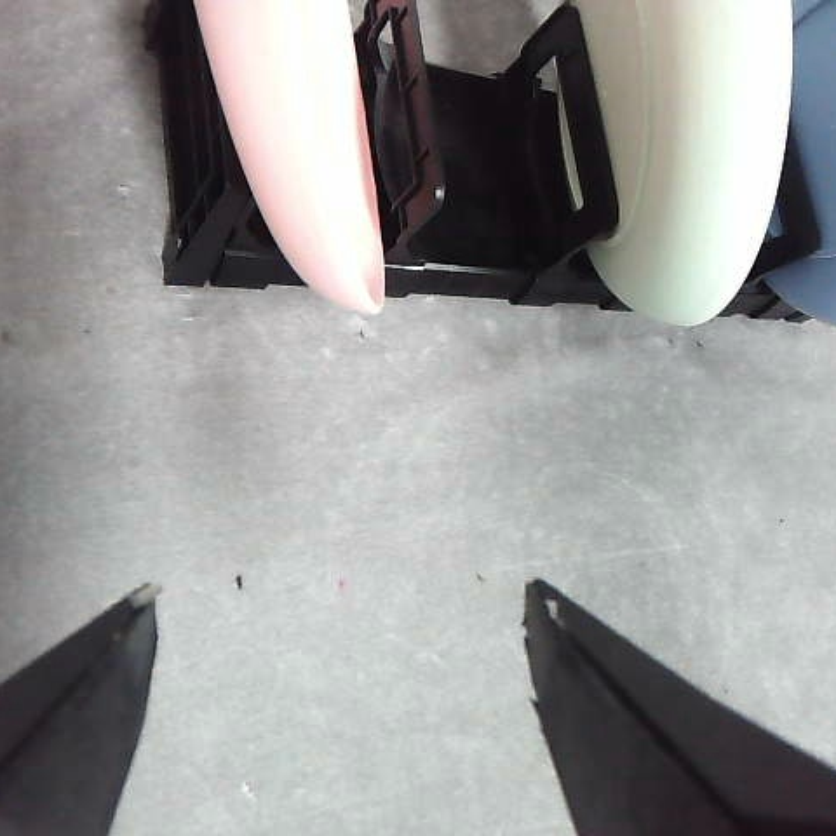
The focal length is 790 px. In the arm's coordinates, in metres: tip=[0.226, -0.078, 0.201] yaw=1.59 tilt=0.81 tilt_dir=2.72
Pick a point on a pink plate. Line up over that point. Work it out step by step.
Pink plate: pixel (295, 141)
Going straight down, the gripper lands at: (133, 670)
Gap right in the image ≈ 0.009 m
Gap up in the image ≈ 0.131 m
Image right, in the arm's axes = (cos(yaw), sin(yaw)) = (cos(1.59), sin(1.59)) = (-0.019, 1.000)
Image up, in the arm's axes = (-sin(yaw), cos(yaw)) = (-1.000, -0.019)
Move = gap right × image right + gap up × image up = 0.009 × (-0.019, 1.000) + 0.131 × (-1.000, -0.019) = (-0.131, 0.007) m
Goal = tip + move = (0.226, -0.078) + (-0.131, 0.007) = (0.095, -0.071) m
Length of the move = √((-0.131)² + 0.007²) = 0.131 m
Lined up before the move (within 0.02 m)? 0.131 ≥ 0.02, so no
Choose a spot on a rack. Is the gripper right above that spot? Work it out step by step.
Rack: pixel (469, 168)
Going straight down, the gripper lands at: (133, 670)
Gap right in the image ≈ 0.139 m
Gap up in the image ≈ 0.238 m
Image right, in the arm's axes = (cos(yaw), sin(yaw)) = (cos(1.59), sin(1.59)) = (-0.019, 1.000)
Image up, in the arm's axes = (-sin(yaw), cos(yaw)) = (-1.000, -0.019)
Move = gap right × image right + gap up × image up = 0.139 × (-0.019, 1.000) + 0.238 × (-1.000, -0.019) = (-0.241, 0.134) m
Goal = tip + move = (0.226, -0.078) + (-0.241, 0.134) = (-0.015, 0.056) m
Length of the move = √((-0.241)² + 0.134²) = 0.276 m
Lined up (within 0.02 m)? 0.276 ≥ 0.02, so no
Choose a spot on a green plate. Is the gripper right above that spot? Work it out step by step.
Green plate: pixel (685, 148)
Going straight down, the gripper lands at: (133, 670)
Gap right in the image ≈ 0.137 m
Gap up in the image ≈ 0.158 m
Image right, in the arm's axes = (cos(yaw), sin(yaw)) = (cos(1.59), sin(1.59)) = (-0.019, 1.000)
Image up, in the arm's axes = (-sin(yaw), cos(yaw)) = (-1.000, -0.019)
Move = gap right × image right + gap up × image up = 0.137 × (-0.019, 1.000) + 0.158 × (-1.000, -0.019) = (-0.161, 0.134) m
Goal = tip + move = (0.226, -0.078) + (-0.161, 0.134) = (0.065, 0.056) m
Length of the move = √((-0.161)² + 0.134²) = 0.209 m
Lined up (within 0.02 m)? 0.209 ≥ 0.02, so no
